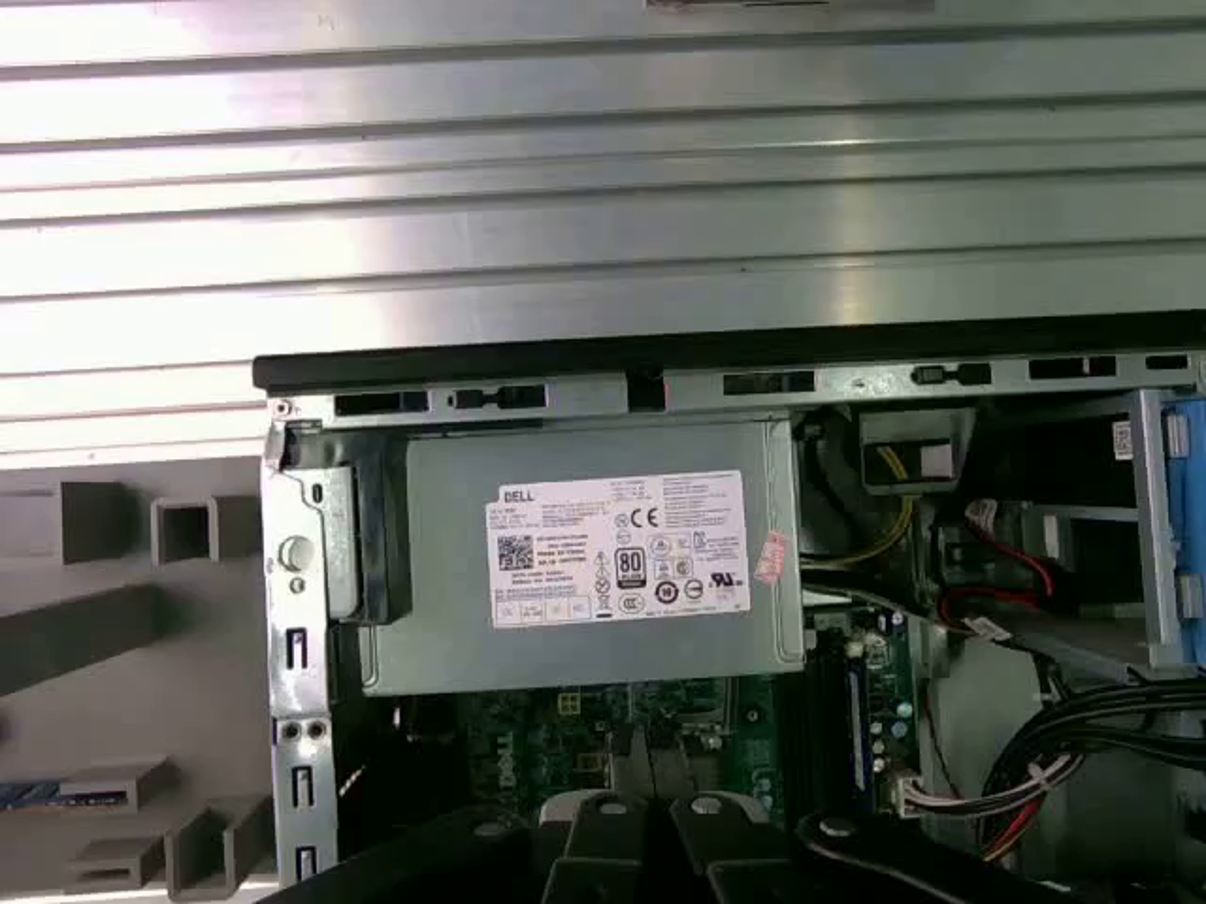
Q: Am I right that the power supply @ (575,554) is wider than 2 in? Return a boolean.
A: True
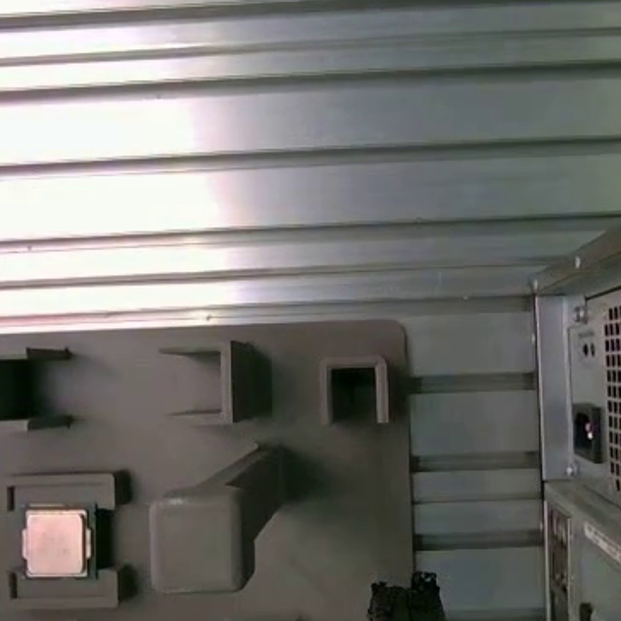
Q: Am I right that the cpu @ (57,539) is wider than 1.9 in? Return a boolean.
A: False
